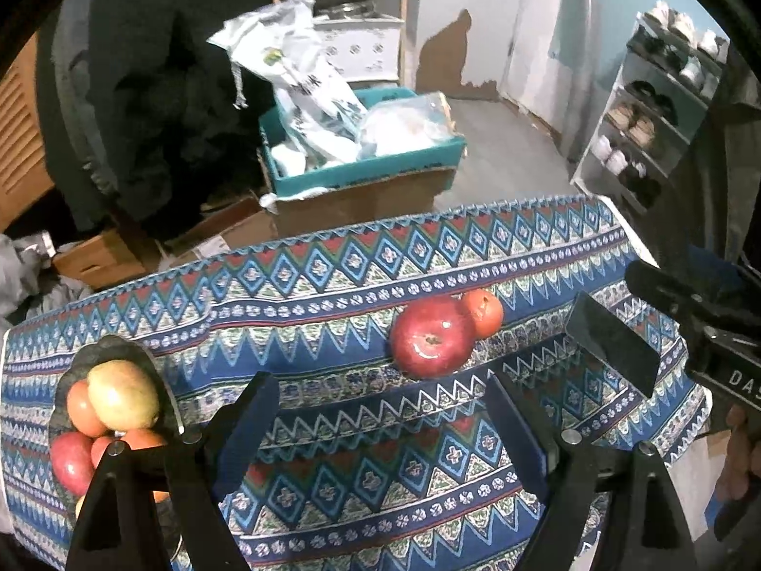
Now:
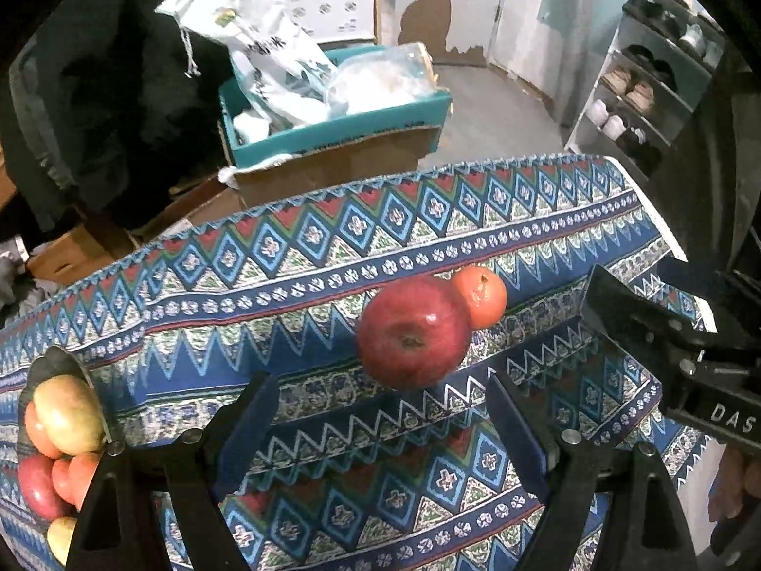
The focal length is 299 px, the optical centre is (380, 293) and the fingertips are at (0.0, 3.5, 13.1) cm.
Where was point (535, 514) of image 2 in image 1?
[526, 489]
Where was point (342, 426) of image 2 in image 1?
[374, 408]
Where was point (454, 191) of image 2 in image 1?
[465, 230]
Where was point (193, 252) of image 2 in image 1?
[253, 266]
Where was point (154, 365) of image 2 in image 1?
[218, 355]
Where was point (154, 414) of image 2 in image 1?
[217, 394]
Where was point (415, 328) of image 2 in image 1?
[435, 332]
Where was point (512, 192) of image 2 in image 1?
[512, 231]
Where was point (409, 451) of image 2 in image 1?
[425, 430]
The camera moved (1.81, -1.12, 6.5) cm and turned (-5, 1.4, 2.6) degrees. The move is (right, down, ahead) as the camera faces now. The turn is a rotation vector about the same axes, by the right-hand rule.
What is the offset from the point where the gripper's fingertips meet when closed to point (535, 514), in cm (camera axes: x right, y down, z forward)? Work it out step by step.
In image 1: (526, 489)
Lens distortion: too large to triangulate
Depth by eye ≈ 14.9 cm
Right of the camera ≈ 11.2 cm
Down from the camera ≈ 15.9 cm
From the fingertips = (right, down, depth) - fingertips = (11.2, 15.9, 14.9) - (0.0, 3.5, 13.1) = (11.2, 12.4, 1.8) cm
Between the fingers? no
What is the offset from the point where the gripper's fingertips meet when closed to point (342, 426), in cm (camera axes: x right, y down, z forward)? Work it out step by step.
In image 1: (374, 408)
Lens distortion: small
Corrected for the turn = (374, 408) rotated by (5, -1.4, -2.6) degrees = (371, 379)
Disparity in y = 379 - 426 = -47 px
Pixels from centre = 379 - 293 = 86 px
Depth = (focal length · move down - pixels from centre · move ahead) / disparity = (299 · (-1.12) - 86 · 6.5) / (-47) = (-334.88 - 559) / (-47) = -893.88 / (-47) = 19.0 cm
Right of the camera ≈ -2.6 cm
Down from the camera ≈ 9.2 cm
From the fingertips = (right, down, depth) - fingertips = (-2.6, 9.2, 19.0) - (0.0, 3.5, 13.1) = (-2.6, 5.7, 5.9) cm
Between the fingers? no
